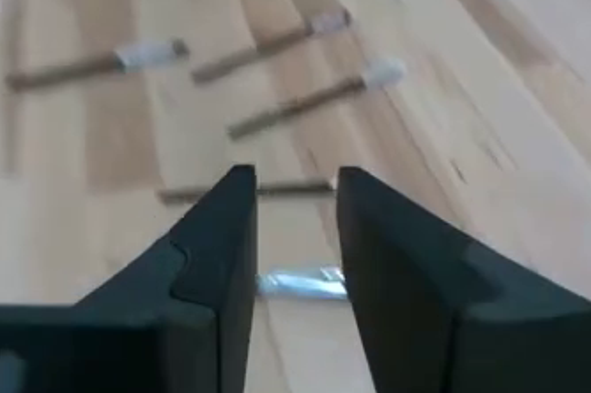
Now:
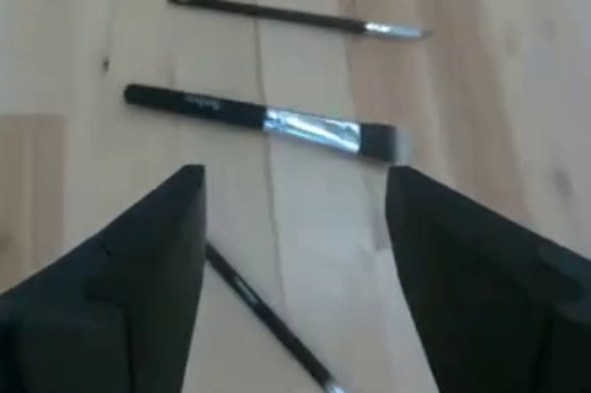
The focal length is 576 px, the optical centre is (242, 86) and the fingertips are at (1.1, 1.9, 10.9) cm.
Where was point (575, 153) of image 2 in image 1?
[544, 246]
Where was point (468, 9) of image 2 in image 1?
[416, 153]
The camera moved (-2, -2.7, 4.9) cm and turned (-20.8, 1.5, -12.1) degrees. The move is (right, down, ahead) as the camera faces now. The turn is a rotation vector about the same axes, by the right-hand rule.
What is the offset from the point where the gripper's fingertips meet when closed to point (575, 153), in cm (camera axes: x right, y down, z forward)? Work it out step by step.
Same point in image 1: (544, 246)
Lens distortion: small
With the camera's turn undone = (544, 246) rotated by (20.8, -1.5, 12.1) degrees = (494, 88)
Shift in x = 494 − 575 = -81 px
Pixels from centre = 494 − 242 = 252 px
Depth = (focal length × move right − pixels from centre × move ahead) / shift = (576 × (-2) − 252 × 4.9) / (-81) = (-1152 − 1234.8) / (-81) = -2386.8 / (-81) = 29.5 cm
Right of the camera ≈ 17.3 cm
Down from the camera ≈ 3.4 cm
Offset = (right, down, depth) − fingertips = (17.3, 3.4, 29.5) − (1.1, 1.9, 10.9) = (16.2, 1.5, 18.6) cm
Is that point where the fingertips would close? no
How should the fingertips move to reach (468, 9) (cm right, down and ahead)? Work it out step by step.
Same point in image 1: (416, 153)
Lens distortion: small
With the camera's turn undone = (416, 153) rotated by (20.8, -1.5, 12.1) degrees = (406, -23)
Shift in x = 406 − 468 = -62 px
Pixels from centre = 406 − 242 = 164 px
Depth = (focal length × move right − pixels from centre × move ahead) / shift = (576 × (-2) − 164 × 4.9) / (-62) = (-1152 − 803.6) / (-62) = -1955.6 / (-62) = 31.5 cm
Right of the camera = (x − centre x) × depth / focal length = (468 − 242) × 31.5 / 576 = 12.4 cm
Down from the camera = (y − centre y) × depth / focal length = (9 − 86) × 31.5 / 576 = -4.2 cm
Offset = (right, down, depth) − fingertips = (12.4, -4.2, 31.5) − (1.1, 1.9, 10.9) = (11.3, -6.1, 20.6) cm
Is that point where the fingertips would close? no
